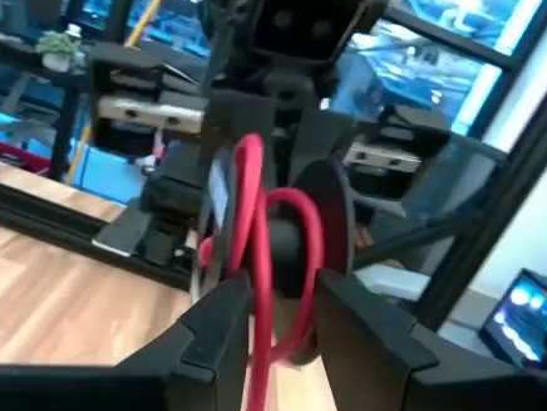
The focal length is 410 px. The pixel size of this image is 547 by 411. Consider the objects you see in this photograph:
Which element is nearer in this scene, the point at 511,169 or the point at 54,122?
the point at 511,169

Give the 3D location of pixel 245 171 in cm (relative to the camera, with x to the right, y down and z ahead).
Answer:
(-0.8, -1.0, 11.8)

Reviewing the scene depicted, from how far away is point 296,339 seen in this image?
0.12 metres

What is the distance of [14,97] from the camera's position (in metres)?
2.44

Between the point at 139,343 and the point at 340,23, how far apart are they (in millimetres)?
355

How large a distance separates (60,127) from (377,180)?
2201mm

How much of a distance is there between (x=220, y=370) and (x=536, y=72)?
147.80 inches

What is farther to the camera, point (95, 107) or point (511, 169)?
point (511, 169)

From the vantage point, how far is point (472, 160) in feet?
3.97

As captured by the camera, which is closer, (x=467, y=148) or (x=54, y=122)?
(x=467, y=148)

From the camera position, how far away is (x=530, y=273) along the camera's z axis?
8.795ft

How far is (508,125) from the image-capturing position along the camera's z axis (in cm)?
323.4

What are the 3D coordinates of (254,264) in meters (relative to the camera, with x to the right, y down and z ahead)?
(-0.005, 0.016, 0.109)

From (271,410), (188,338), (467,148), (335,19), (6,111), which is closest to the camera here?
(188,338)

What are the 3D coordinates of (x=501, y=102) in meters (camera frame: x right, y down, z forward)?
(1.738, -0.788, 3.306)

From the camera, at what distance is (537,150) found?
48.1 cm

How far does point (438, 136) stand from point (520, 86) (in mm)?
3572

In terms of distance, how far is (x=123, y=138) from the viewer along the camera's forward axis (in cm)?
21.4

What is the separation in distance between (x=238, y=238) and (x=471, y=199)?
46.6 cm

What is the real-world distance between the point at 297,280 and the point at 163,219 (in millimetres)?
396

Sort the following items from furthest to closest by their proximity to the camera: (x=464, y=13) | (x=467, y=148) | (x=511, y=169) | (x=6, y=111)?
(x=464, y=13) > (x=6, y=111) > (x=467, y=148) > (x=511, y=169)

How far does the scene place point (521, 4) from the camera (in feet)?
10.56

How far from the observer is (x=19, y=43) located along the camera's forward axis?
5.472ft
